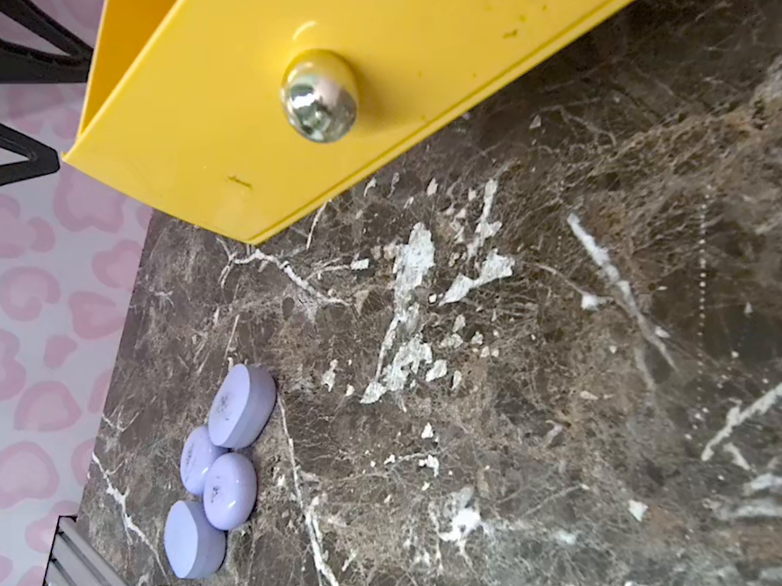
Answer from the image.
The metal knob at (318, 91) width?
I'd say 20 mm.

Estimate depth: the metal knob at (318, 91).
The depth is 160 mm.

